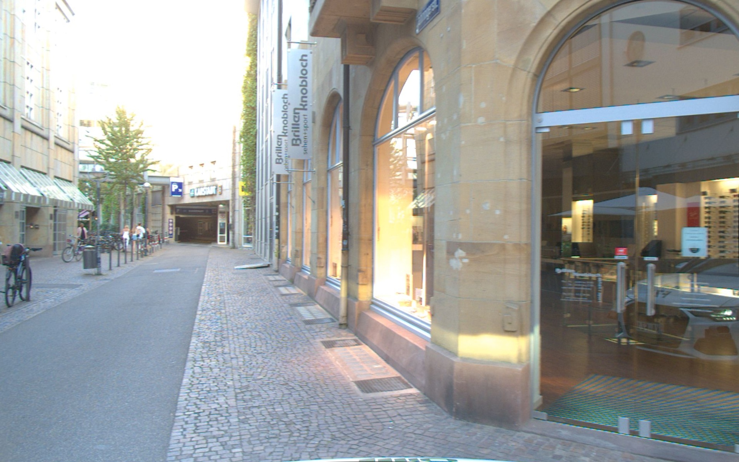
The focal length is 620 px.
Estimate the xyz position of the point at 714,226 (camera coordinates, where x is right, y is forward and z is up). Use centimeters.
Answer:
(230, 421, 1)

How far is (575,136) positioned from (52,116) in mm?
27355

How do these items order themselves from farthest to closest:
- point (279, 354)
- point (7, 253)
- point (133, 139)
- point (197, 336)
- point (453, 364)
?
point (133, 139), point (7, 253), point (197, 336), point (279, 354), point (453, 364)

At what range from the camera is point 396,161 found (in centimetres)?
876

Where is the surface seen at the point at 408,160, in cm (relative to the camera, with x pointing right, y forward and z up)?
(47, 880, 91)

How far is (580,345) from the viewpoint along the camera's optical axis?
785 centimetres

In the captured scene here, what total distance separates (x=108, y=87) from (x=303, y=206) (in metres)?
40.4

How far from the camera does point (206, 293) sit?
14.3m

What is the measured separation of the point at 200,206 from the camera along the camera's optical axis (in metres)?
55.7

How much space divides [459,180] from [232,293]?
10115 millimetres

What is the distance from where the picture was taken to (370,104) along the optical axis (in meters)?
8.29

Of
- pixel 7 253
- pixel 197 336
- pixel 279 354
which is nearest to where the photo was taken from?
pixel 279 354

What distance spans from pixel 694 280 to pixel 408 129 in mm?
3719

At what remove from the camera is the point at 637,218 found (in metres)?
14.8

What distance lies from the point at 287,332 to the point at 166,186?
4953 cm

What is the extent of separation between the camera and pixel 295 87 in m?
12.7

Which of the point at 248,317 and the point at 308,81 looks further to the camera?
the point at 308,81

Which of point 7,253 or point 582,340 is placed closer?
point 582,340

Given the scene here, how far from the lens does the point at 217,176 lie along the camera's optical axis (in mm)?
45790

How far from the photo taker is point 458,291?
4996 mm

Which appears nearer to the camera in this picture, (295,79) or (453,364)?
(453,364)

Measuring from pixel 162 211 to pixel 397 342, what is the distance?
5408cm

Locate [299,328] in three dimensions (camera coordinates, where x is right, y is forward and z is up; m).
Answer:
(-1.13, 9.23, -1.43)
